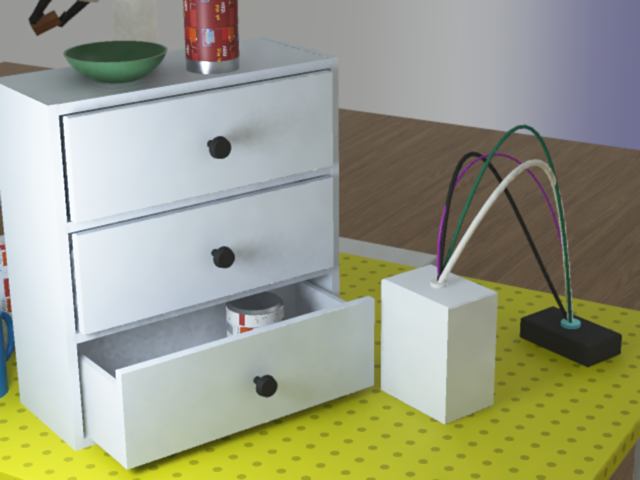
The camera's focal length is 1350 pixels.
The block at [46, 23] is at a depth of 2.57 m.
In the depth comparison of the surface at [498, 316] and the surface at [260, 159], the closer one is the surface at [260, 159].
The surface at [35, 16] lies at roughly 2.53 m from the camera.
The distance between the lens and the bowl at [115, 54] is 1.64 m.
